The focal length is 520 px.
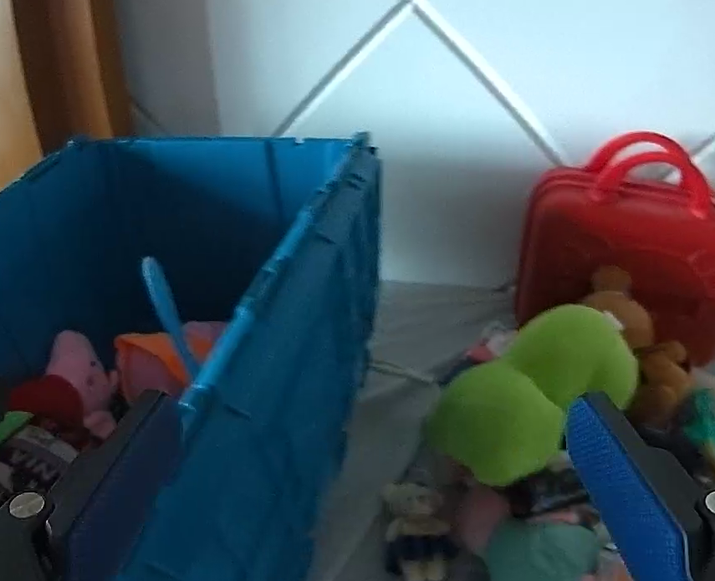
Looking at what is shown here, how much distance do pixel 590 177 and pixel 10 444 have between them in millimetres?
680

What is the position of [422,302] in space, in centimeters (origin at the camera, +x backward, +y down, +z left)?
(-77.5, 1.8, -9.8)

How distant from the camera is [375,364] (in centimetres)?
66.5

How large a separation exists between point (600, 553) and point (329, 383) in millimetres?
266

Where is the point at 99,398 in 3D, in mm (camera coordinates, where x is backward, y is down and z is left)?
(-539, 130, 300)

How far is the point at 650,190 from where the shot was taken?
21.34 inches

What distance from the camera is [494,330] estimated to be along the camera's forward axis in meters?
0.655

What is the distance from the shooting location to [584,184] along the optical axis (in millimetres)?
556

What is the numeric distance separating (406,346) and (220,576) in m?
0.500

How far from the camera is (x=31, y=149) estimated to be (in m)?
0.649

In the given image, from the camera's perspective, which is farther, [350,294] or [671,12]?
[671,12]

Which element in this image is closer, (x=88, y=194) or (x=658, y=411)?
(x=658, y=411)

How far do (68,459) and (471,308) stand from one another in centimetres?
57.7

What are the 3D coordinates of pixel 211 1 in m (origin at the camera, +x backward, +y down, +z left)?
(-0.618, -0.400, 0.209)

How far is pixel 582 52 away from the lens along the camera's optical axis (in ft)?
1.839

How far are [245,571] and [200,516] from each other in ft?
0.236

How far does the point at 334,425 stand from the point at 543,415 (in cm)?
17.6

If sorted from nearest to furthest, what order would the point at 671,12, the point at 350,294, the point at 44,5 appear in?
the point at 350,294 → the point at 671,12 → the point at 44,5

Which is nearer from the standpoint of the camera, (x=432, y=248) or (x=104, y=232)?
(x=104, y=232)

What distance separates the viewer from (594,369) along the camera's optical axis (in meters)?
0.425

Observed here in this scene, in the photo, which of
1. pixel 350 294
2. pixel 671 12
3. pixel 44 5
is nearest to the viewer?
pixel 350 294

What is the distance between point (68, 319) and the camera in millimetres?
577

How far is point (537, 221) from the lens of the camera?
57.3cm
